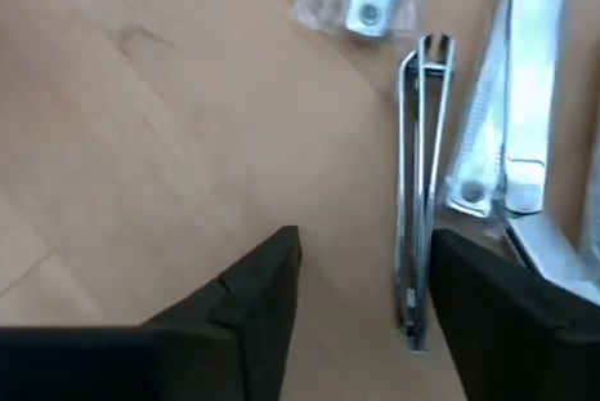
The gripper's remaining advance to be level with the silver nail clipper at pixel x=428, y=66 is 23 mm.
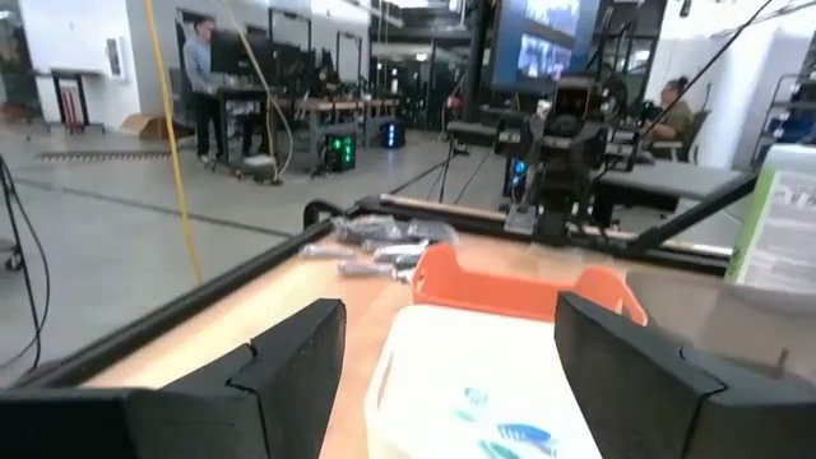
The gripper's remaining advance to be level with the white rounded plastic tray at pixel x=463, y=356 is 190 mm.
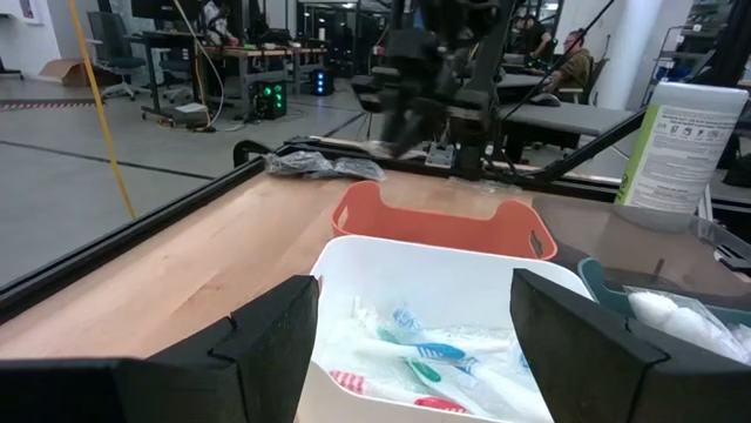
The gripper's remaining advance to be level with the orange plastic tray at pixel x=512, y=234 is 300 mm.
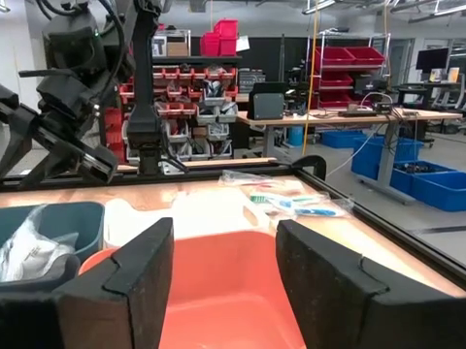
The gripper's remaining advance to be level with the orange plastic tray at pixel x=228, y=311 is 188 mm.
